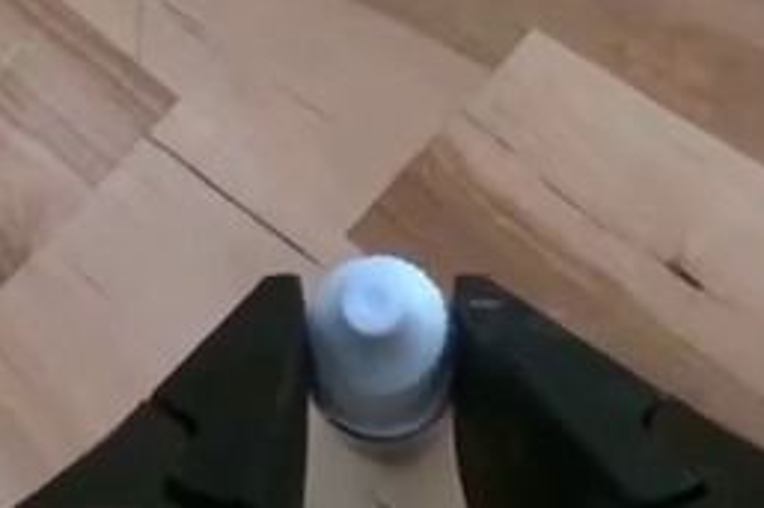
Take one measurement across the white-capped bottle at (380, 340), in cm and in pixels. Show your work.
Actual span: about 2.0 cm
Endpoints: (380, 256), (380, 441)
Span in the image = 441 - 256 = 185 px
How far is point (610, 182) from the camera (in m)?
0.14
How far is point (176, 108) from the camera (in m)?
0.16
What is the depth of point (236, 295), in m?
0.14
